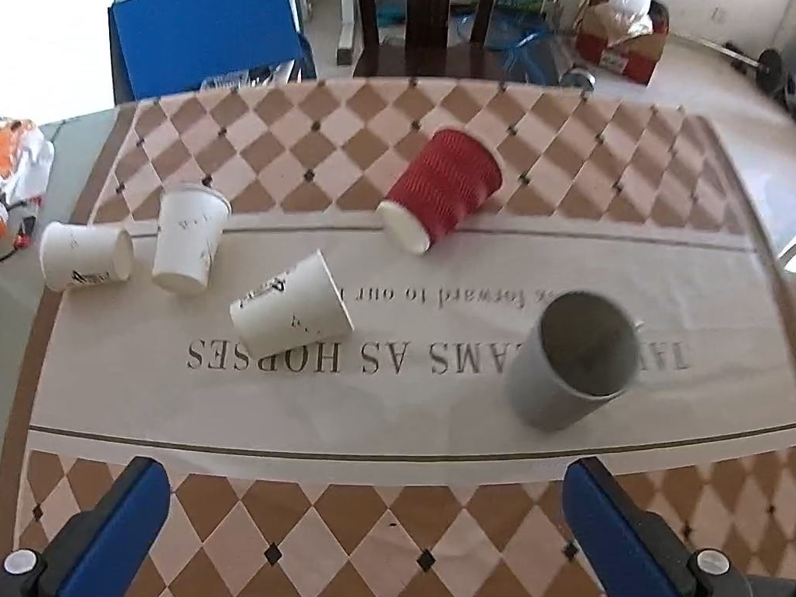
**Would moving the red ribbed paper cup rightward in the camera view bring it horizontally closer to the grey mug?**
Yes.

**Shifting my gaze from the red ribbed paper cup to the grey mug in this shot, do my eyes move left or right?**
Right.

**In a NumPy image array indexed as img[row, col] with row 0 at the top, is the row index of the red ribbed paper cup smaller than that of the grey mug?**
Yes.

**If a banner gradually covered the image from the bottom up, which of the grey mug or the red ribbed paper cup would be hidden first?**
The grey mug.

